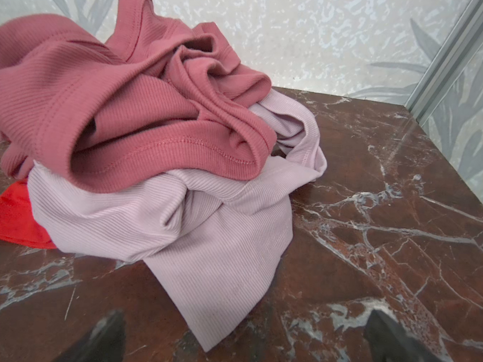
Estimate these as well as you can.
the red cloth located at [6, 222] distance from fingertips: 0.199 metres
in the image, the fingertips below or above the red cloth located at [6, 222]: below
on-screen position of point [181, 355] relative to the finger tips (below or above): below
